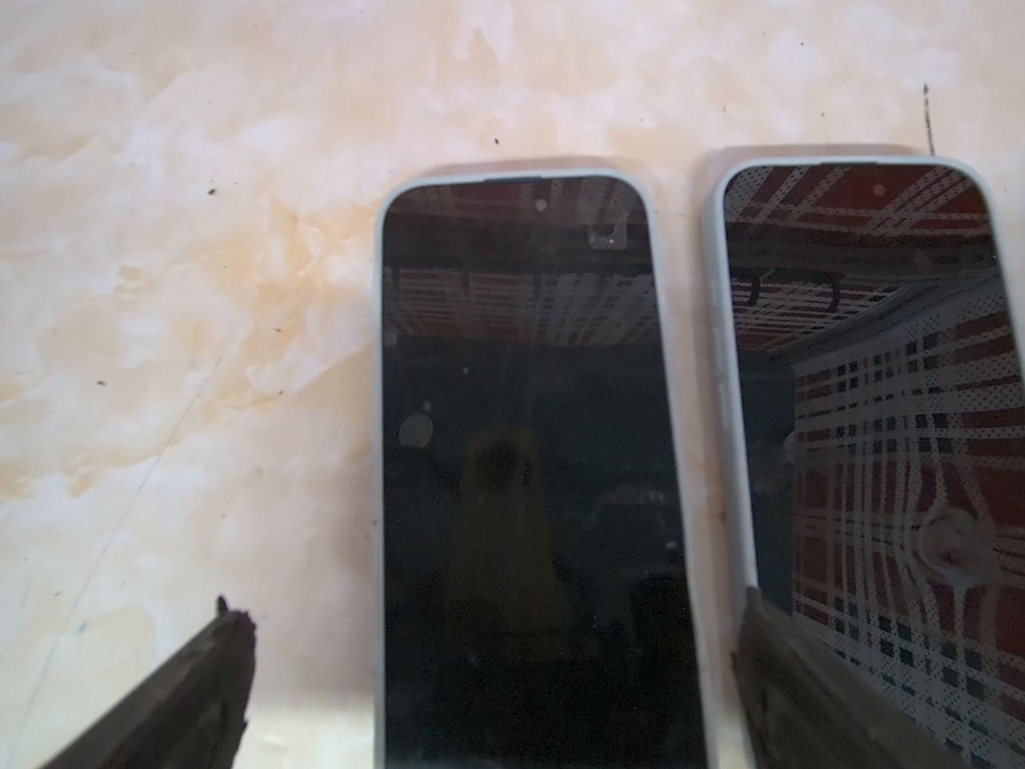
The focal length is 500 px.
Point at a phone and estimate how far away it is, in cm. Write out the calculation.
Location: (537, 706)
Edge pixels: (381, 494), (678, 493)
Size in the image = √((678 - 381)² + (494 - 493)²) = 297 px
Physical size ≈ 7.0 cm
Depth = focal length · physical size / size in the image = 500 · 7.0 / 297 = 11.8 cm
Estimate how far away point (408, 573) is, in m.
0.114
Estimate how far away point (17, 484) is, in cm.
12.7
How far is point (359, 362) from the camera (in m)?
0.134
